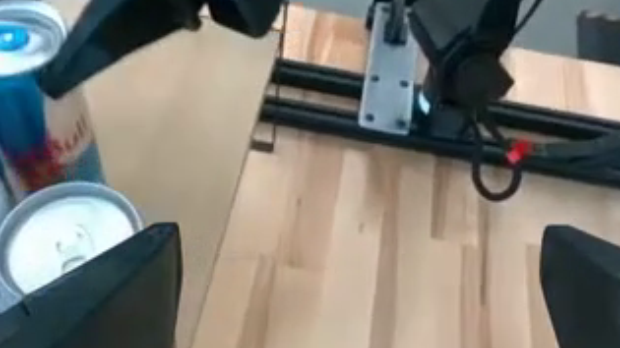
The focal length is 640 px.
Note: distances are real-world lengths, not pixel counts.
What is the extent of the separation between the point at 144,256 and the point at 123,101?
367 millimetres

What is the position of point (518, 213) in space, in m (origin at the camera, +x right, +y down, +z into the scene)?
(0.194, 0.036, 0.598)

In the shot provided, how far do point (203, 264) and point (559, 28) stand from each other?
2.043 metres

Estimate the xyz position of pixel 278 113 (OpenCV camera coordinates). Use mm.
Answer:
(-31, -61, 629)

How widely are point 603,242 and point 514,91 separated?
0.625m

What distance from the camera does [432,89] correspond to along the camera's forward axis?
0.584 metres

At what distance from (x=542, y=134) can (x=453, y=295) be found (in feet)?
0.709

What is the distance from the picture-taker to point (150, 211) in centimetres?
38.8

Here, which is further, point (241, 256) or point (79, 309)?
point (241, 256)

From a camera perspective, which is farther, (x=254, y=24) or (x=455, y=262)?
(x=455, y=262)

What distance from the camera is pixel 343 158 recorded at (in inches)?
24.25

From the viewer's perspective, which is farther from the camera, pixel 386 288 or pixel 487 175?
pixel 487 175

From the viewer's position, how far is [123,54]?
11.66 inches

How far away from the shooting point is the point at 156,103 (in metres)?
0.438

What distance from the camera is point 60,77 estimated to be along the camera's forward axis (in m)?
0.278

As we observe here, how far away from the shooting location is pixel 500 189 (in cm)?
61.1

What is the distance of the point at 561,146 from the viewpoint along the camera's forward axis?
61.1cm
